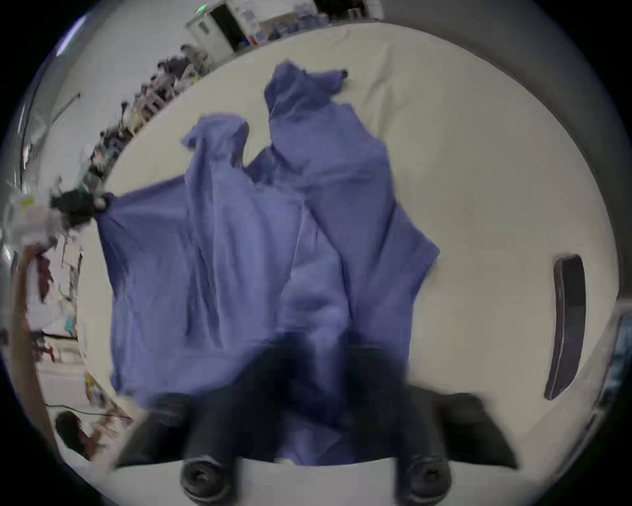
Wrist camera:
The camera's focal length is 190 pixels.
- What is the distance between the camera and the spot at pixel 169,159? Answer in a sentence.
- That's 27.9 centimetres.
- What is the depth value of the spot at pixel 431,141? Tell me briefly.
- About 14.3 centimetres from the camera.
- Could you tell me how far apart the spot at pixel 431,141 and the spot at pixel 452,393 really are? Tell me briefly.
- Around 23.0 centimetres, point to point.
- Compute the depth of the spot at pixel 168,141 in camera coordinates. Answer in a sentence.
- Its depth is about 32.7 centimetres.
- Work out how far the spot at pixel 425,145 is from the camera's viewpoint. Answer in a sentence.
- I'd say 14.4 centimetres.
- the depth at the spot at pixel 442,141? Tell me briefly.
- Depth: 14.1 centimetres.
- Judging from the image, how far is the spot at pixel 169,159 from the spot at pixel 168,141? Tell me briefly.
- About 13.3 centimetres.
